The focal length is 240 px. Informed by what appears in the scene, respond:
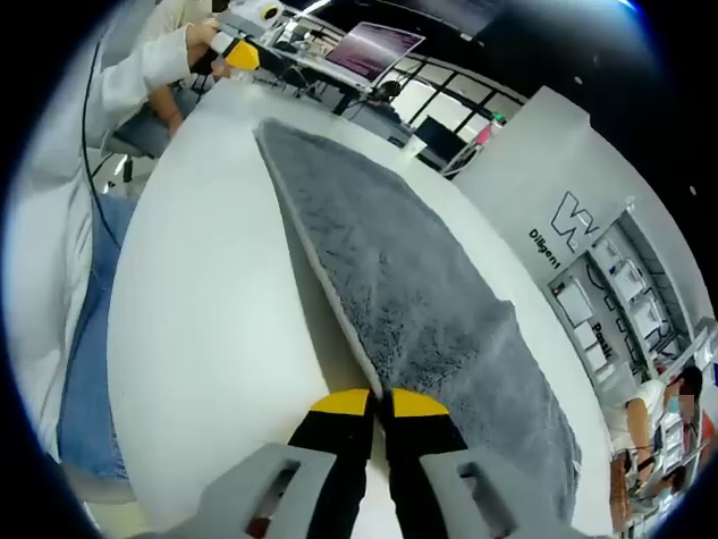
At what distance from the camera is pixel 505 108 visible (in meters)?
2.627

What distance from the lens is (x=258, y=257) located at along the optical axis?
0.154 m

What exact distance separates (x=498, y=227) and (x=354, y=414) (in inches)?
114.29

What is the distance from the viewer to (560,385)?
13.11 inches

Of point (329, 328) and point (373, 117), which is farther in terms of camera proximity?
point (373, 117)

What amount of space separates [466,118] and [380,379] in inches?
171.63

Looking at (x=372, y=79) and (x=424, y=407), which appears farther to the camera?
(x=372, y=79)

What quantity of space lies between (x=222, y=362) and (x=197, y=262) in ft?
0.210

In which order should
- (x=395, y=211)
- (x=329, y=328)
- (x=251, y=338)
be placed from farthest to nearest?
1. (x=395, y=211)
2. (x=329, y=328)
3. (x=251, y=338)

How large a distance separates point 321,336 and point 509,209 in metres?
2.878

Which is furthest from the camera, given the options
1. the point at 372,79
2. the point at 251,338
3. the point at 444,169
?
the point at 444,169

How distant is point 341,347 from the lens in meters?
0.144

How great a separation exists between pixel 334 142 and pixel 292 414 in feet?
1.344

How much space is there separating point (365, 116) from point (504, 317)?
8.785 feet

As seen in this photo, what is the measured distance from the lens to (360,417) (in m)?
0.079

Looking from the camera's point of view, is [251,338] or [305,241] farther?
[305,241]

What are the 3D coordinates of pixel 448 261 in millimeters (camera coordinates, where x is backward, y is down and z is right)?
(-324, -12, 127)

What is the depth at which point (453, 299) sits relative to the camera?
25.9cm

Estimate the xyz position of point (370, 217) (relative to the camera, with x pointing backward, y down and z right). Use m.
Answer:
(-0.275, -0.061, 0.013)

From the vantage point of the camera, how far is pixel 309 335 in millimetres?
138

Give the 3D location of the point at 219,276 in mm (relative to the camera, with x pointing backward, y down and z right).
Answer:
(-127, 3, -84)

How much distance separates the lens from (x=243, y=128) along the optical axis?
0.274m

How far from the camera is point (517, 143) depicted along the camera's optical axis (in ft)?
6.848
